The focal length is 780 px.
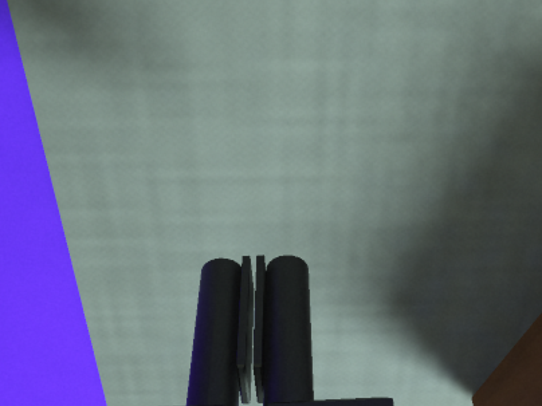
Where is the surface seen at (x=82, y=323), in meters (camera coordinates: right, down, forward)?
(-0.044, 0.028, 0.187)

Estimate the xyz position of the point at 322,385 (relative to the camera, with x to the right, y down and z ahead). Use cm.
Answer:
(1.3, 4.7, 20.3)

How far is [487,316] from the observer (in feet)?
0.61

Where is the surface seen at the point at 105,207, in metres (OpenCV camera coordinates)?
(-0.034, 0.001, 0.162)

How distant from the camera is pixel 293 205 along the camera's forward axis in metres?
0.16

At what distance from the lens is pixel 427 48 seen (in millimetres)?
137

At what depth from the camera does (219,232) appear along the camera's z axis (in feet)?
0.55

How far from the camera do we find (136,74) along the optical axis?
0.460ft

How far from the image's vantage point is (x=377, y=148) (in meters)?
0.15

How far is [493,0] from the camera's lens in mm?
130

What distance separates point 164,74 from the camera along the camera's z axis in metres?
0.14

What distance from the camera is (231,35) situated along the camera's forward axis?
135mm
